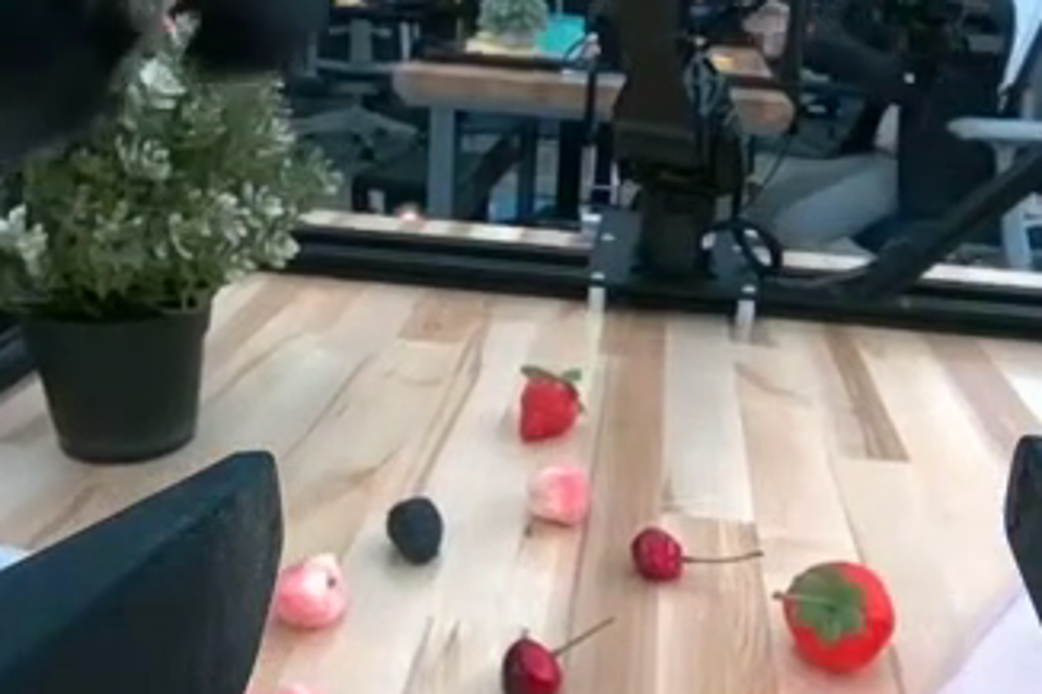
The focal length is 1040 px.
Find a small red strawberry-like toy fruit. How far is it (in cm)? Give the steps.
Position in the image: (835, 602)
Endpoints: (814, 567), (864, 667)
Apparent span = sqrt((864 - 814)^2 + (667 - 567)^2) = 112 px
Physical span ≈ 4.1 cm
Distance = focal length * physical span / apparent span = 1040 * 4.1 / 112 = 38.1 cm
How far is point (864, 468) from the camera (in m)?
0.575
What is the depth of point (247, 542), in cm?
9.7
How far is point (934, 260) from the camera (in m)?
0.803
